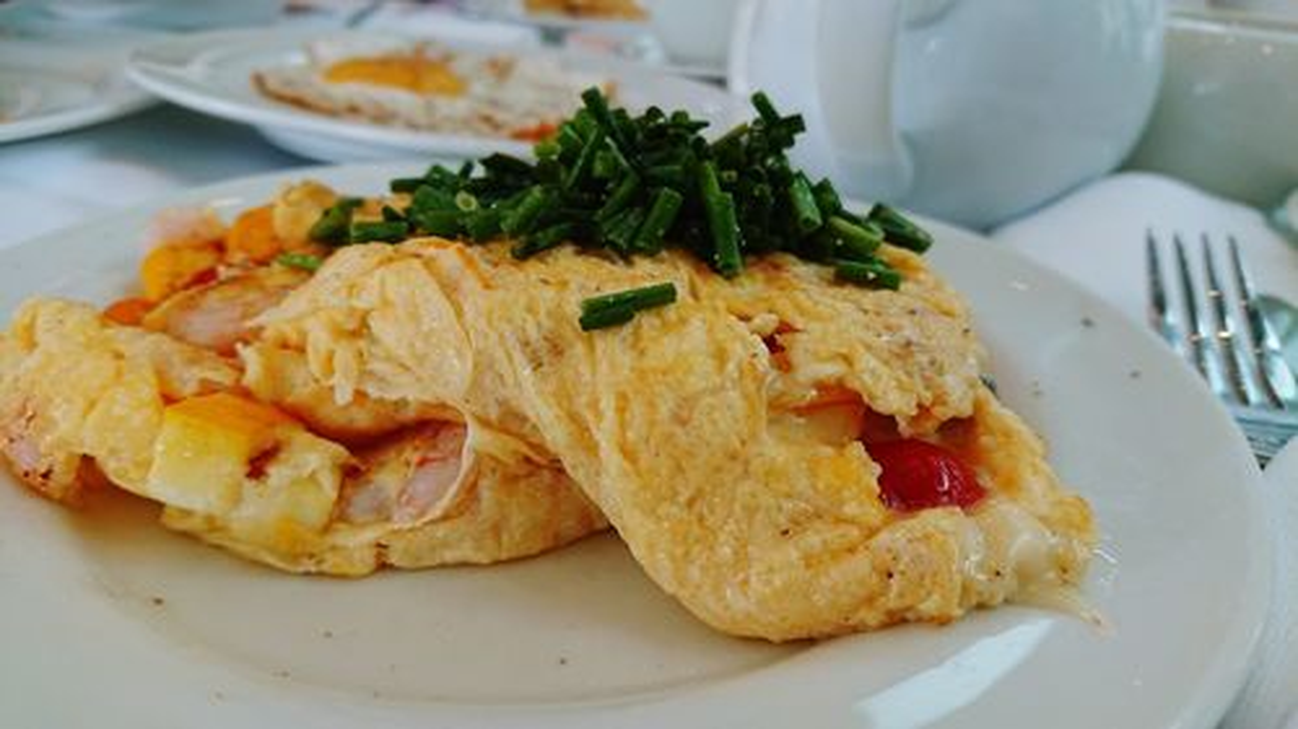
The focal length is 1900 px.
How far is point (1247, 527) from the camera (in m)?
0.324
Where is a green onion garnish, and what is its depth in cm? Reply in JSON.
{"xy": [645, 198], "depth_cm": 35.9}
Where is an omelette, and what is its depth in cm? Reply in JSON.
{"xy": [720, 418], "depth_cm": 32.4}
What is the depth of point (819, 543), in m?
0.315
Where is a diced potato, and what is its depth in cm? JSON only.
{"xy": [245, 468], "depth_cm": 33.7}
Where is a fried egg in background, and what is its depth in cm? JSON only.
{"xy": [432, 86], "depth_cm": 60.2}
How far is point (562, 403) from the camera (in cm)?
32.5
